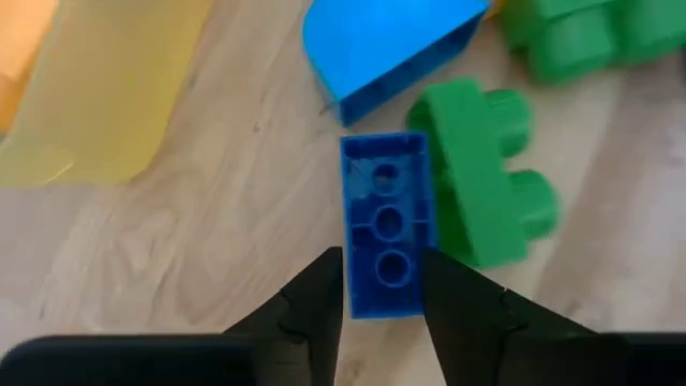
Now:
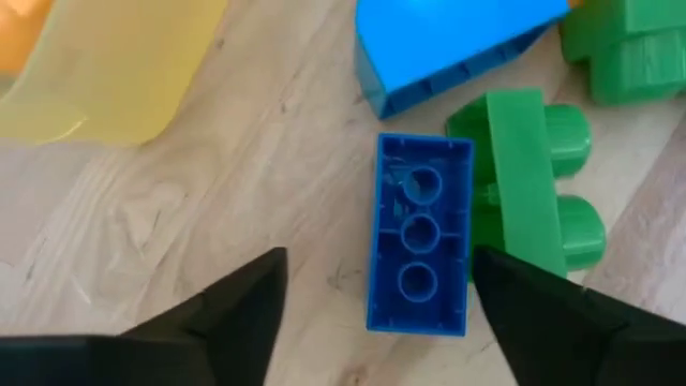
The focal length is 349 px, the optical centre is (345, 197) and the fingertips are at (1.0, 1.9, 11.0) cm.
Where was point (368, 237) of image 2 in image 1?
[343, 233]
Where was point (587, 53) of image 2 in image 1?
[522, 40]
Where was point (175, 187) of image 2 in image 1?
[165, 214]
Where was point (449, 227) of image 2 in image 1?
[415, 214]
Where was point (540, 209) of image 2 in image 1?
[492, 188]
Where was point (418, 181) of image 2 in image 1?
[385, 175]
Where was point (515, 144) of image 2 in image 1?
[460, 130]
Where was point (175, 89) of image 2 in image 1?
[154, 126]
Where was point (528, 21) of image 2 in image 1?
[457, 19]
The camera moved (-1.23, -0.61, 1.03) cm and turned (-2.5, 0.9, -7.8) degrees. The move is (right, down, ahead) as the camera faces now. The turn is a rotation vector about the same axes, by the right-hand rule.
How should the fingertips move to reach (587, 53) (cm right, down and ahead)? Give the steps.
In image 1: (522, 40)
Lens distortion: small
Without the rotation = (522, 40) rotated by (2.5, -0.9, 7.8) degrees = (539, 48)
Parallax in x = 539 - 587 = -48 px
Pixels from centre = 539 - 345 = 194 px
Depth = (focal length * move right - pixels from centre * move ahead) / parallax = (349 * (-1.23) - 194 * 1.03) / (-48) = (-429.27 - 199.82) / (-48) = -629.09 / (-48) = 13.1 cm
Right of the camera ~ 9.2 cm
Down from the camera ~ -5.5 cm
From the fingertips = (right, down, depth) - fingertips = (9.2, -5.5, 13.1) - (1.0, 1.9, 11.0) = (8.2, -7.4, 2.1) cm
Would the fingertips close on that exact spot? no
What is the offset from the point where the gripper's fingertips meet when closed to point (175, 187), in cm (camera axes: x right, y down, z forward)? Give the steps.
In image 1: (165, 214)
Lens distortion: small
Without the rotation = (165, 214) rotated by (2.5, -0.9, 7.8) degrees = (158, 174)
Parallax in x = 158 - 175 = -17 px
Pixels from centre = 158 - 345 = -187 px
Depth = (focal length * move right - pixels from centre * move ahead) / parallax = (349 * (-1.23) - (-187) * 1.03) / (-17) = (-429.27 - (-192.61)) / (-17) = -236.66 / (-17) = 13.9 cm
Right of the camera = (x - centre x) * depth / focal length = (175 - 345) * 13.9 / 349 = -6.8 cm
Down from the camera = (y - centre y) * depth / focal length = (187 - 197) * 13.9 / 349 = -0.4 cm
From the fingertips = (right, down, depth) - fingertips = (-6.8, -0.4, 13.9) - (1.0, 1.9, 11.0) = (-7.8, -2.3, 2.9) cm
Would the fingertips close on that exact spot? no
